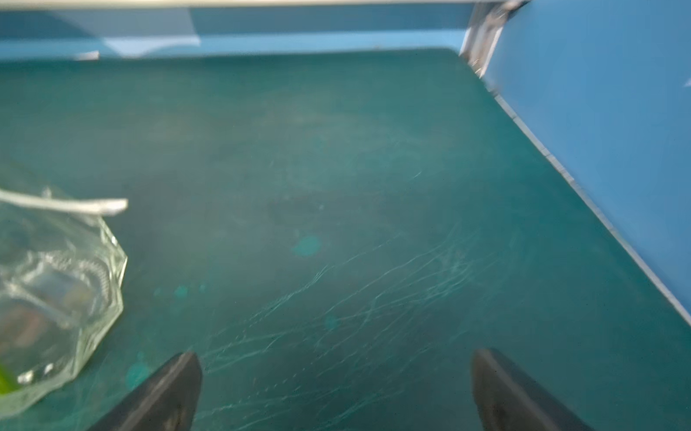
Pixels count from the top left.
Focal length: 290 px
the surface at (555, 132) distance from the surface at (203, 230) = 39.2 cm
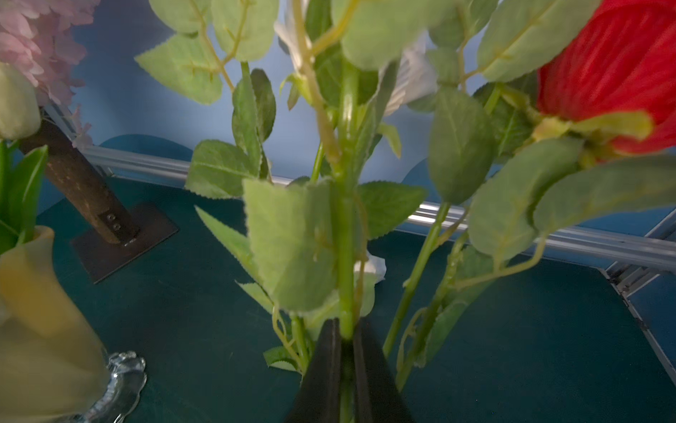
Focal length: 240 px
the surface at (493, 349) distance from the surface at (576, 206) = 36.3 cm
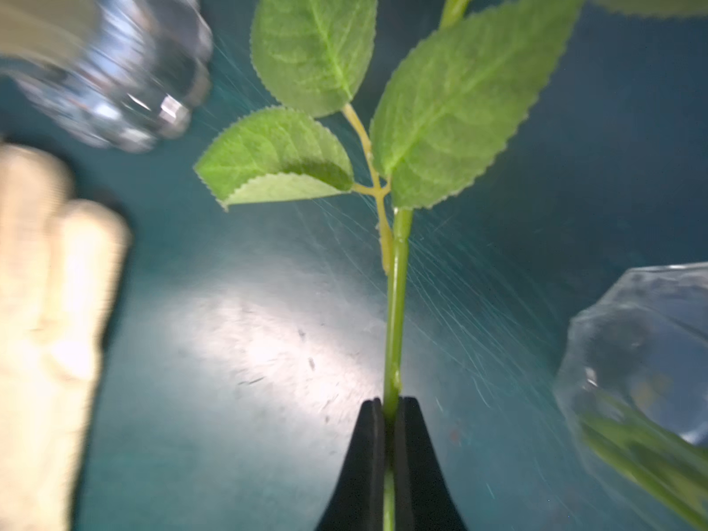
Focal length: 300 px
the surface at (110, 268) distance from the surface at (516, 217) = 20.6 cm
